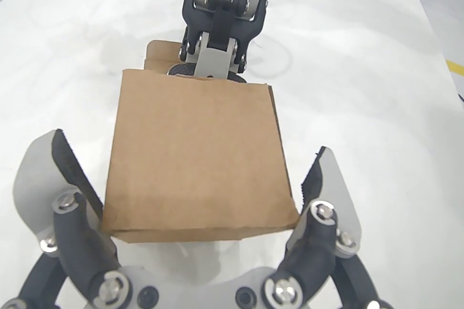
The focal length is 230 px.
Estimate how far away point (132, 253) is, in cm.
15.1
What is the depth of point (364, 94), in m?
0.260
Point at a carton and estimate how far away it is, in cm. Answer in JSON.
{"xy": [194, 196], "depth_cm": 9.5}
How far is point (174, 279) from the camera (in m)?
0.148
